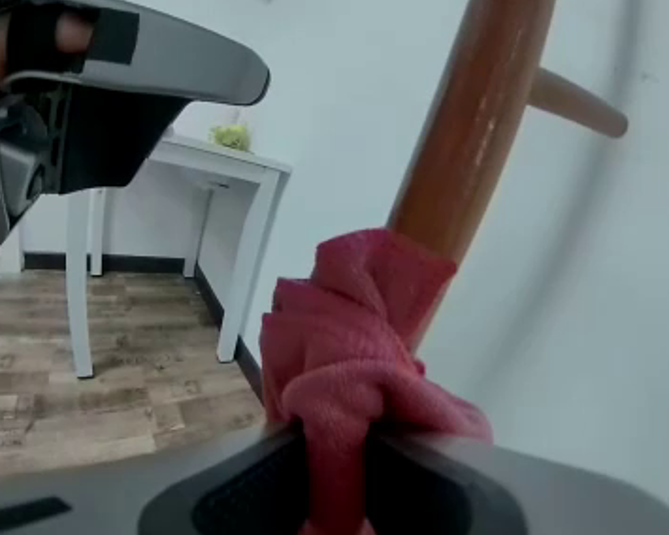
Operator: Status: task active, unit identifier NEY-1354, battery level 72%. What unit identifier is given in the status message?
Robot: NEY-1354
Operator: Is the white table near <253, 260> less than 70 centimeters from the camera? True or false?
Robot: false
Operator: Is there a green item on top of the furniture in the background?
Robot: Yes, a green item rests on top of it.
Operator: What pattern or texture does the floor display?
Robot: The floor has a wood-grain plank pattern in brown and greyish tones.
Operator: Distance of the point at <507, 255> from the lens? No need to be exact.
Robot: 37 centimeters.
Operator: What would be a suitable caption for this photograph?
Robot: Gripper holding a cloth against a wooden bar
